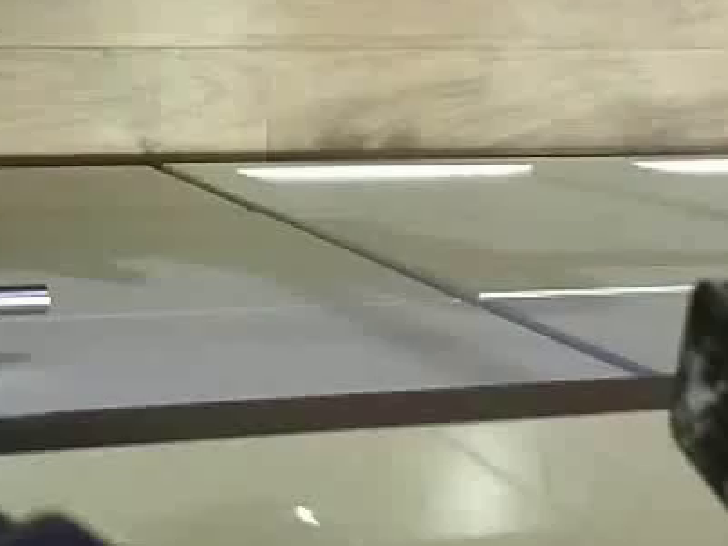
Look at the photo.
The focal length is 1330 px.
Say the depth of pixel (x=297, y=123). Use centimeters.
It's about 129.9 centimeters away.
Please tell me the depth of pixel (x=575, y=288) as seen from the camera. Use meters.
Around 0.713 meters.
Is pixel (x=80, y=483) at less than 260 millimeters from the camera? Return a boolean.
false
